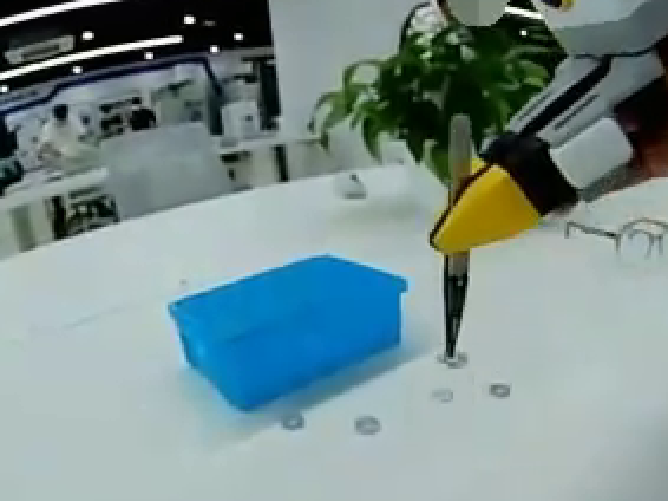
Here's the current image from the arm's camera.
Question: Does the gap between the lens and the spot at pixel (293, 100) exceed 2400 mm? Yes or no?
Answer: yes

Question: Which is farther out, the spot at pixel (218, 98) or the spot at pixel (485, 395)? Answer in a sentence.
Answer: Measured from the camera, the farther of the spot at pixel (218, 98) and the spot at pixel (485, 395) is the spot at pixel (218, 98).

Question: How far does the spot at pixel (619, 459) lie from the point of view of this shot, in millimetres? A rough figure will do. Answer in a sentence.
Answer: The depth of the spot at pixel (619, 459) is 244 mm.

